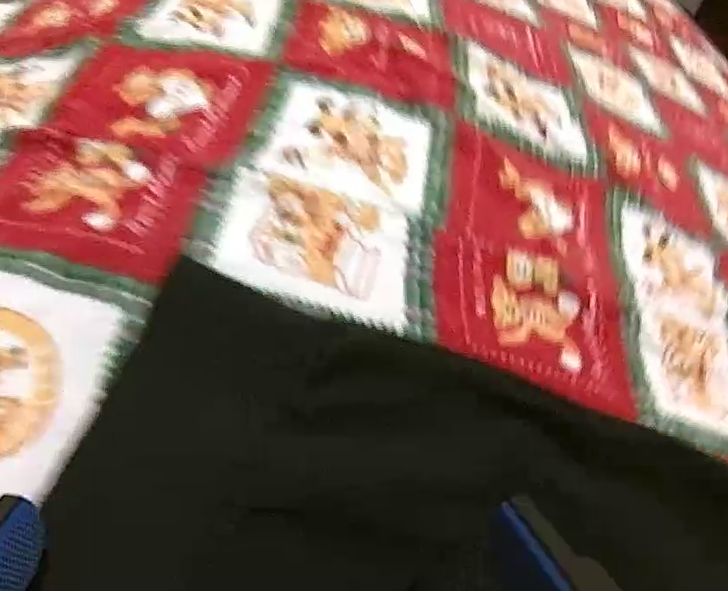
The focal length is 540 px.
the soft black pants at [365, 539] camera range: 5 inches
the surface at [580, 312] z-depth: 9 inches
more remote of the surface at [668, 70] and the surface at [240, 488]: The surface at [668, 70]
